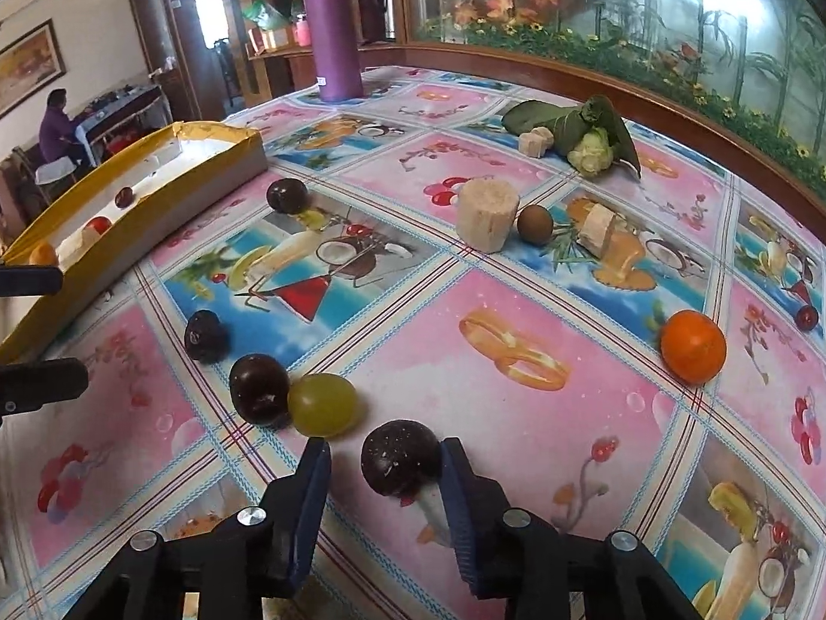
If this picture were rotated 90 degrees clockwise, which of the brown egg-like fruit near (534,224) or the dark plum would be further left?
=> The dark plum.
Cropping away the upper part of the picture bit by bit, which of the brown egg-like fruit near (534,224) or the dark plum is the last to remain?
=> The dark plum.
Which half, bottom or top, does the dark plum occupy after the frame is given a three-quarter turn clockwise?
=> Bottom.
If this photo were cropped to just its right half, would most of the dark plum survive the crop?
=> No.
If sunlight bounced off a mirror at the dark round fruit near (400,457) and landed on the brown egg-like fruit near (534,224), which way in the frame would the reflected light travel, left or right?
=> Right.
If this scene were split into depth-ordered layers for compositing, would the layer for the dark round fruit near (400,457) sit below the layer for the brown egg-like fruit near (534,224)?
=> No.
